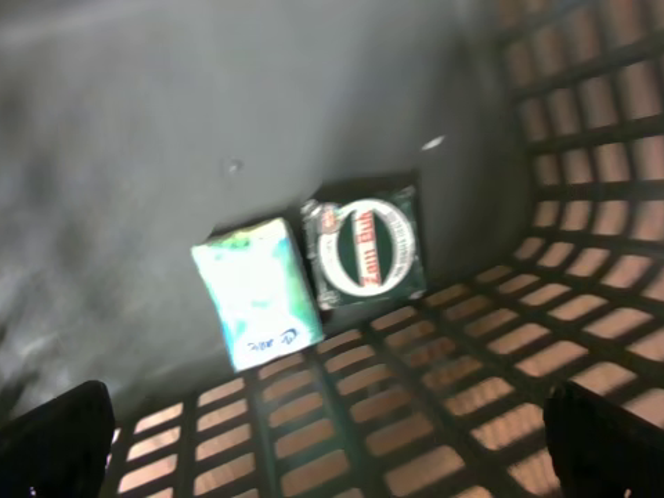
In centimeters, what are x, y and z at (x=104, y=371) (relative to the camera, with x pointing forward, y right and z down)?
(26.1, -13.4, 7.2)

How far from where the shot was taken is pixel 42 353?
0.253 metres

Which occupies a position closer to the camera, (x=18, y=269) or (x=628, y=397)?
(x=628, y=397)

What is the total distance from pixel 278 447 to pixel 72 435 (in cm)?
12.5

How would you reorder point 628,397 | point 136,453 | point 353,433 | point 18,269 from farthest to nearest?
point 18,269 > point 136,453 > point 353,433 > point 628,397

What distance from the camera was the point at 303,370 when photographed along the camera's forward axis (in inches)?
9.64

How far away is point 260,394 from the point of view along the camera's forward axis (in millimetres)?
237

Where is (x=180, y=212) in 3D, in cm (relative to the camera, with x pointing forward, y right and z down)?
(26.1, -8.8, -2.1)

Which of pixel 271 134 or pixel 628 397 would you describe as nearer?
pixel 628 397

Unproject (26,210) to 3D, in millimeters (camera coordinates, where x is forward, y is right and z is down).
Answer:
(244, -169, -21)

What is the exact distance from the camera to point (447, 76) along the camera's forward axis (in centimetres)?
28.7

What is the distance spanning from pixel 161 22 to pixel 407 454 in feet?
0.820

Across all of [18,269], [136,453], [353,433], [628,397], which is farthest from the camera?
[18,269]

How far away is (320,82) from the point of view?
10.61 inches

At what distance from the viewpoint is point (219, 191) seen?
10.39 inches

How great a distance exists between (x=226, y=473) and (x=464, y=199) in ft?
0.697

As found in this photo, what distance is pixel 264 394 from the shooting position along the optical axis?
0.235 meters

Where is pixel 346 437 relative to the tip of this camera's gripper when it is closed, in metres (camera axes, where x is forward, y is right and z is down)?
(0.091, 0.008, 0.045)

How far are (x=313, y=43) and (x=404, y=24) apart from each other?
2.34 inches

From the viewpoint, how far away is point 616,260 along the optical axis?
231 mm

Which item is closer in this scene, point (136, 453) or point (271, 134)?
point (136, 453)

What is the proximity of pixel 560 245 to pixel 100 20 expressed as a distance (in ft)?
0.951

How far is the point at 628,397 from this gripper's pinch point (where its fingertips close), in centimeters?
12.4

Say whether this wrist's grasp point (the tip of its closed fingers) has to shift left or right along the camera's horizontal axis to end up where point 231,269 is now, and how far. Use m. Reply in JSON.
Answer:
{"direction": "left", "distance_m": 0.051}

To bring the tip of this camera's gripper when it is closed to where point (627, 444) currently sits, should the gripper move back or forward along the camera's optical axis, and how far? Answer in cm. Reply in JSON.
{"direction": "back", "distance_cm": 2.5}

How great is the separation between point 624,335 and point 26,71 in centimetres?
31.7

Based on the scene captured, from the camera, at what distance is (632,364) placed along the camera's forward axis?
0.560 ft
